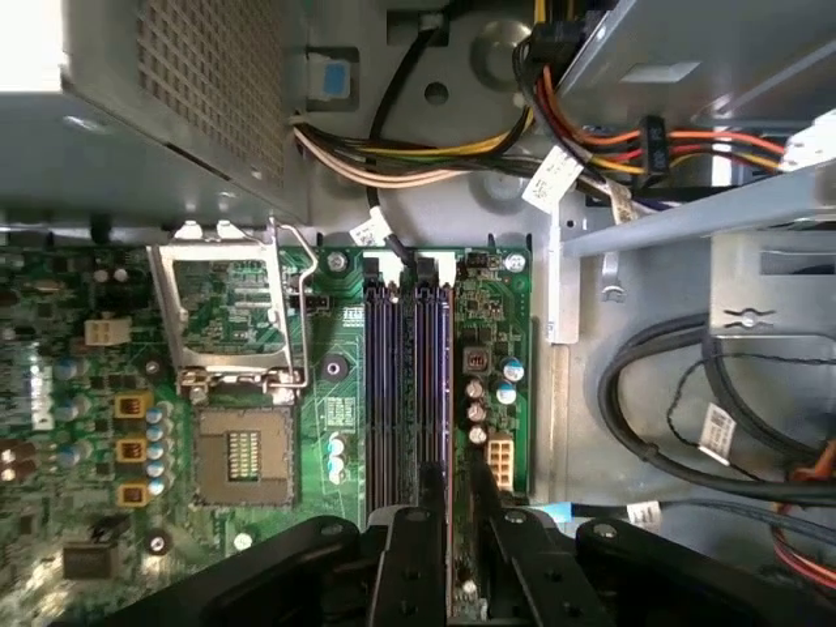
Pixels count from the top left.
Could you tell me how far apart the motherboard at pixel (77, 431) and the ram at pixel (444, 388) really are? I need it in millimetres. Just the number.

154

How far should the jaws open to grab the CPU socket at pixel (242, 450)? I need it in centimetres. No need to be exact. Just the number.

4

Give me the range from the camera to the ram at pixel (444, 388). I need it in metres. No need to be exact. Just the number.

0.20

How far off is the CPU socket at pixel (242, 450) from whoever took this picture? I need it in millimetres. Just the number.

213

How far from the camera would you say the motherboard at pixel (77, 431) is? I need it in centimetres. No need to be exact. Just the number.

21

